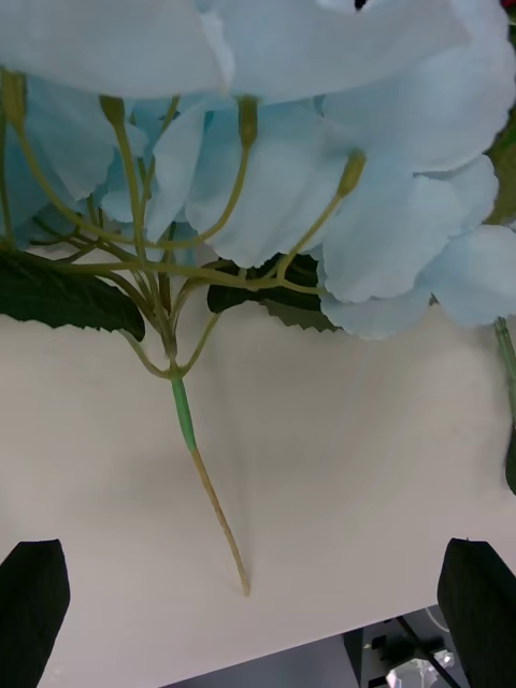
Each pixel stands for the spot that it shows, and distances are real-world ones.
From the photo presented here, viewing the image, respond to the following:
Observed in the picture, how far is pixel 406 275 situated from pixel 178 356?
103 mm

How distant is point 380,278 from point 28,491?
0.18 m

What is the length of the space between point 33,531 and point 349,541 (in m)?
0.17

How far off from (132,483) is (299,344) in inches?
3.98

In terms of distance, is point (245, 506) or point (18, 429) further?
point (245, 506)

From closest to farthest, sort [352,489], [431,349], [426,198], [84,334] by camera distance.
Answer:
1. [426,198]
2. [84,334]
3. [431,349]
4. [352,489]

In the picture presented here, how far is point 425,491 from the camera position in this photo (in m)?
0.24

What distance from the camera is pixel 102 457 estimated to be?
7.35 inches

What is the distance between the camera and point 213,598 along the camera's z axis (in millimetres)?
245

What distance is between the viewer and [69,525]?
0.656ft

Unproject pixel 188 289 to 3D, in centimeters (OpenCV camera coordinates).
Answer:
(-2.4, -2.0, 15.1)

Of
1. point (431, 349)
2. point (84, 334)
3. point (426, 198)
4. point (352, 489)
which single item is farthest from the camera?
point (352, 489)

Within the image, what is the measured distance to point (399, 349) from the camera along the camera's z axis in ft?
0.63

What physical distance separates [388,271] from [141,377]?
0.11 m

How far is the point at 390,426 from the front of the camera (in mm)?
212

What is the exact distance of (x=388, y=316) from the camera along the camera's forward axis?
0.351 ft

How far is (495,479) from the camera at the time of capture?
0.25 meters

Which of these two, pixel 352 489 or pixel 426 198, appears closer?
pixel 426 198

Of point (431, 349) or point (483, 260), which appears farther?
point (431, 349)

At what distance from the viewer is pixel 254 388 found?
7.35 inches

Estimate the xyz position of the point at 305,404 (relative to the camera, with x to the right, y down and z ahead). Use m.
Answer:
(0.023, 0.028, 0.196)

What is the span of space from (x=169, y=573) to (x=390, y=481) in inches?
5.15

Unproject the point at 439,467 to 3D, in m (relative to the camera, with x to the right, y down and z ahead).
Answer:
(0.102, 0.068, 0.233)
